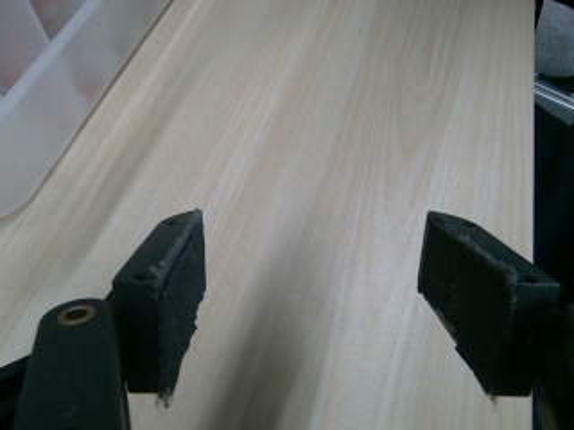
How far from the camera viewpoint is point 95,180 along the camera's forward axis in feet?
0.515

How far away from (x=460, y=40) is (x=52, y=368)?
27.0 cm

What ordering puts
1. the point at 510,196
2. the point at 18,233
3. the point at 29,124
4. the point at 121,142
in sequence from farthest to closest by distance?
the point at 510,196
the point at 121,142
the point at 18,233
the point at 29,124

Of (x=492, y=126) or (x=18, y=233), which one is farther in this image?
(x=492, y=126)

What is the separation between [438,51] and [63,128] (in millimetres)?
208

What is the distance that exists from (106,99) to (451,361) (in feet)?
0.609

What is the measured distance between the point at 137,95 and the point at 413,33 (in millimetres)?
167

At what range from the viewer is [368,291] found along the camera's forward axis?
0.532 feet

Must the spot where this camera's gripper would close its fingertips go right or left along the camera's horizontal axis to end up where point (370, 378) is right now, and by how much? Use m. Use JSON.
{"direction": "right", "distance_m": 0.024}

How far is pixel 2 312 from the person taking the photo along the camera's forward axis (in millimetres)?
131

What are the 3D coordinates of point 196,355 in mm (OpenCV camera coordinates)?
(-32, 50, 138)

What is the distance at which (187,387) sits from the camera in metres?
0.133

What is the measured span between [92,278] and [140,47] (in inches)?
4.61

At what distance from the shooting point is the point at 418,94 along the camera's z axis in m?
0.216

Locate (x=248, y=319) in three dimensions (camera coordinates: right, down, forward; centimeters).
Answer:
(-1.5, 4.0, 14.7)

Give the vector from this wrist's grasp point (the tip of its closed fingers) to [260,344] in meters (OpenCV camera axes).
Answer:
(-0.017, 0.041, 0.031)

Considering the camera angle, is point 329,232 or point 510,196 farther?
point 510,196

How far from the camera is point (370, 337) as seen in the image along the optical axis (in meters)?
0.154

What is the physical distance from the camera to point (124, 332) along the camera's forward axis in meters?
0.067

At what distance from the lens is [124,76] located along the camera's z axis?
182mm

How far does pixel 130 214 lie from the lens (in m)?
0.154

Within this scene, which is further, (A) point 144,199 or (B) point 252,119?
(B) point 252,119

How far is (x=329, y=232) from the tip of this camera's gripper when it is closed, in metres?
0.057

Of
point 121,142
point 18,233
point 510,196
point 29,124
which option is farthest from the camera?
point 510,196

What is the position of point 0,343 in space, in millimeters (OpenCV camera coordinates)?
(-96, 43, 127)

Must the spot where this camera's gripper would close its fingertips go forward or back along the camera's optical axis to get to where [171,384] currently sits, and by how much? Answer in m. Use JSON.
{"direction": "back", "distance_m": 0.042}

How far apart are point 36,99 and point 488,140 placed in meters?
0.209
